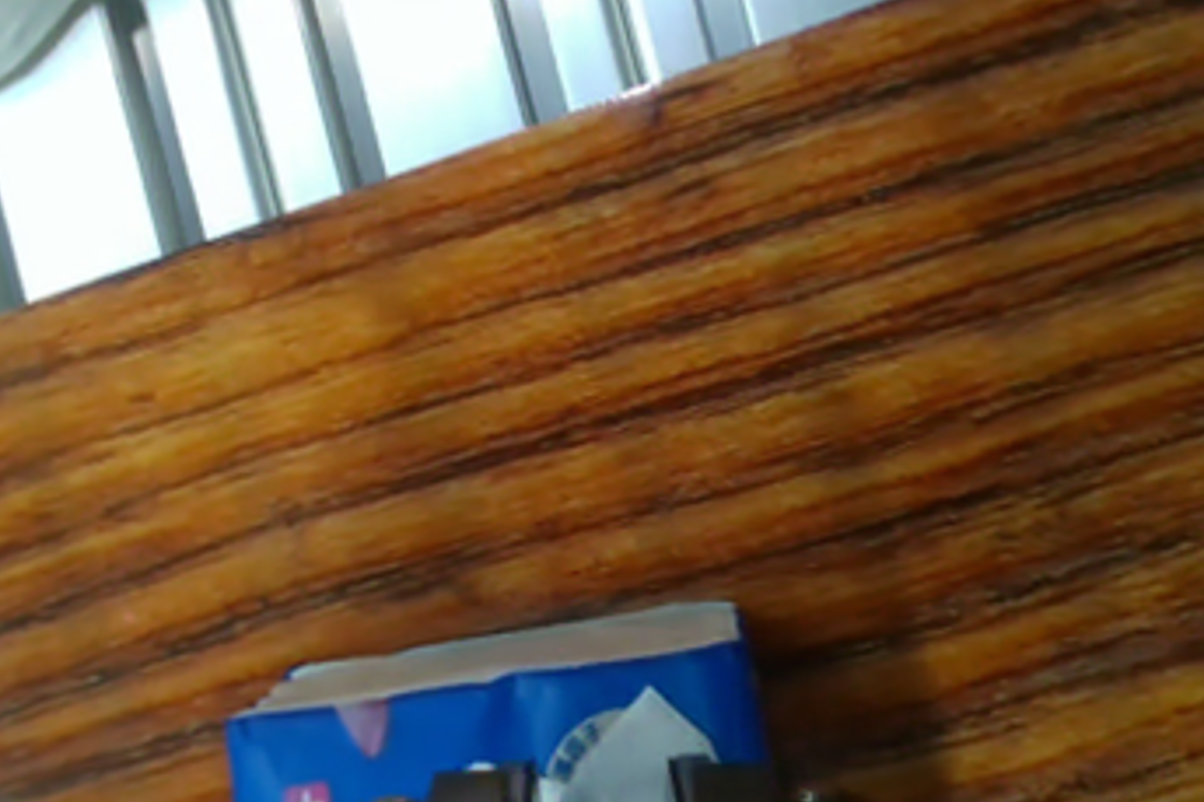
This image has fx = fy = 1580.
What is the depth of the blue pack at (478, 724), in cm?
27.5
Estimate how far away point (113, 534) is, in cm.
32.5
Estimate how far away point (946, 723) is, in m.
0.311
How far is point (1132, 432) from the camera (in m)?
0.309
